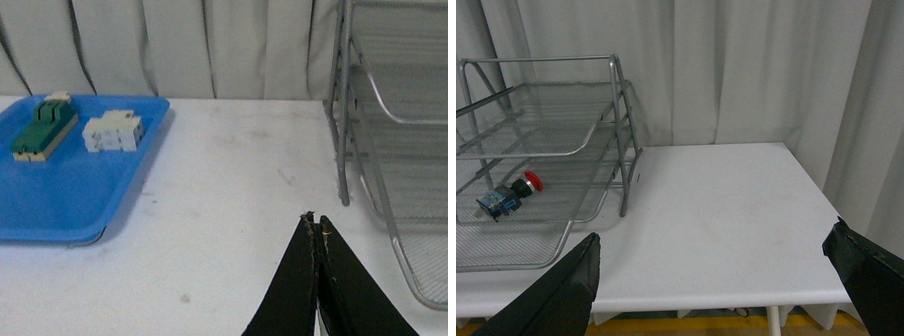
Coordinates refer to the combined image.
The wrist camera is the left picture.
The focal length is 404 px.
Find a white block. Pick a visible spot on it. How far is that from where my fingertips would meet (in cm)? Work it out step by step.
Where the fingertips would meet: at (307, 215), depth ≈ 10.2 cm
White block: at (111, 130), depth ≈ 59.3 cm
Ahead = object depth - fingertip depth = 59.3 - 10.2 = 49.1 cm
Right of the fingertips ≈ -24.6 cm
Down from the fingertips ≈ -2.1 cm
Total distance = √(ahead² + right² + down²) = √(49.1² + (-24.6)² + (-2.1)²) = 55.0 cm
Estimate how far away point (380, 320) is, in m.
0.066
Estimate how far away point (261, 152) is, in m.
0.609
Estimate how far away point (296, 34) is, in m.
0.653
